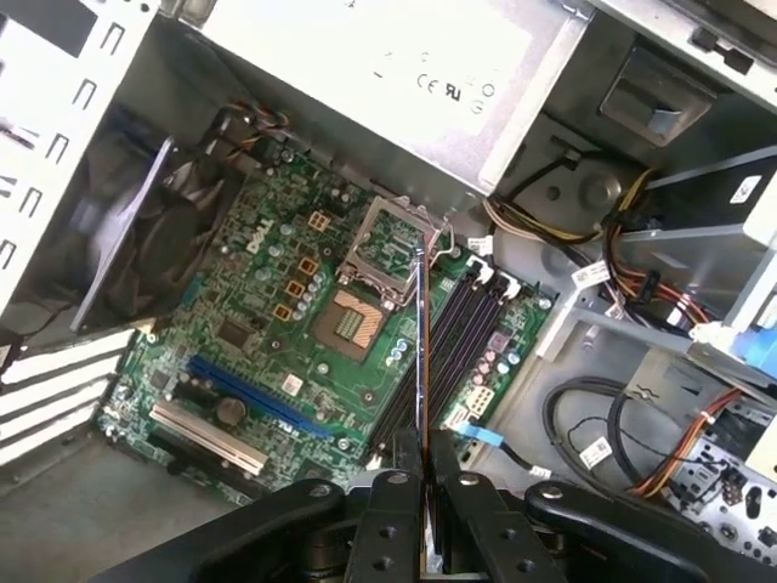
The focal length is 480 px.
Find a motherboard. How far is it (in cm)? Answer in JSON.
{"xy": [276, 379], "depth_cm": 34.1}
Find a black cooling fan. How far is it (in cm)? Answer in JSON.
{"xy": [139, 218], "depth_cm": 19.9}
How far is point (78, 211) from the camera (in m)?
0.190
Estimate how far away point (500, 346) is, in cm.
32.9
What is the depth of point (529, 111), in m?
0.185
